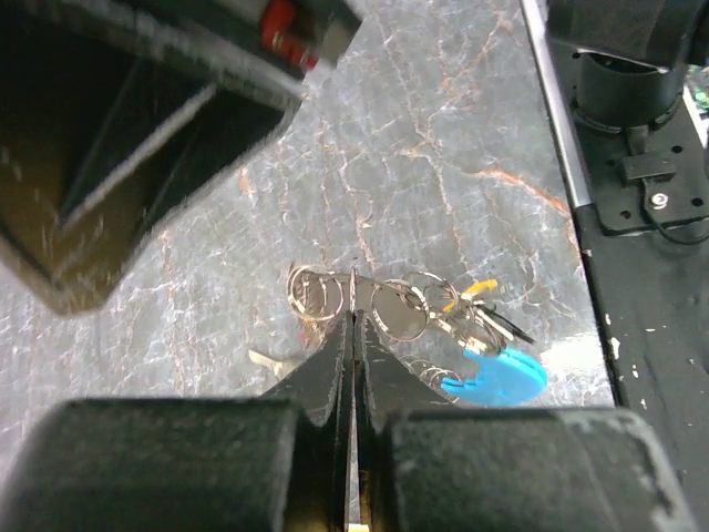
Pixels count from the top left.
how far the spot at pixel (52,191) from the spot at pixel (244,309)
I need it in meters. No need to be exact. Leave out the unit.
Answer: 0.29
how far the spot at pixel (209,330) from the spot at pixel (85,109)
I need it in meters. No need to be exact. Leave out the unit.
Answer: 0.32
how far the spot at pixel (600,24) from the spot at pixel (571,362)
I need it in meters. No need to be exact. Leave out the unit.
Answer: 0.19
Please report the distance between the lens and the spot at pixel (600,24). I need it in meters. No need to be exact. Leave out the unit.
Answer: 0.21
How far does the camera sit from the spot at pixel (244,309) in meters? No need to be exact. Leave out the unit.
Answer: 0.37
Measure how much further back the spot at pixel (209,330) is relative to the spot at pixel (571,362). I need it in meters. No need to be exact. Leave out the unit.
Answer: 0.10
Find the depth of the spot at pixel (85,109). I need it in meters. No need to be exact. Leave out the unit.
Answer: 0.07
